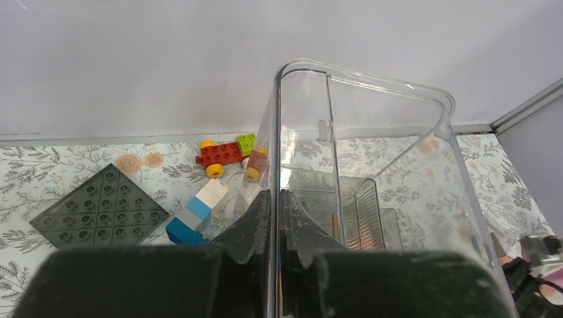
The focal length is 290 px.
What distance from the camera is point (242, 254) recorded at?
2.69 inches

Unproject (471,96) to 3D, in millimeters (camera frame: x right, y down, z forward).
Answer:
(410, -143, 614)

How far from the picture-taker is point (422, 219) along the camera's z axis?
26.8 centimetres

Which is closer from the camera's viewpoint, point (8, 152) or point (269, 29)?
point (269, 29)

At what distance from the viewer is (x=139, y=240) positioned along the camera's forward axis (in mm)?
411

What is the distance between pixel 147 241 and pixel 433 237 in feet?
1.231

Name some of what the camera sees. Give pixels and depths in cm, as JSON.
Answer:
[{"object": "grey plate", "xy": [100, 212], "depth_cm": 41.2}, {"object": "red car", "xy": [222, 154], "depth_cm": 48.8}]

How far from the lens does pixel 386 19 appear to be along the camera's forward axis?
1.246 ft

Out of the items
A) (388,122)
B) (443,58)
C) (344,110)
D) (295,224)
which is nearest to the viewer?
(295,224)

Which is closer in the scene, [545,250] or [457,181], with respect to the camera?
[457,181]

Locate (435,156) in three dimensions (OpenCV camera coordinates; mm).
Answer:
(138, -6, 257)

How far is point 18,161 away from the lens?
0.425m

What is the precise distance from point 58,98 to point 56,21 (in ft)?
0.424

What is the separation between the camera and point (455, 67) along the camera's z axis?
509 mm

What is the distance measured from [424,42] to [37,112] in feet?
1.897

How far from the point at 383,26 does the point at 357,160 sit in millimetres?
220

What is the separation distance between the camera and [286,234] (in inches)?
3.40

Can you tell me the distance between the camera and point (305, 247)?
76 millimetres
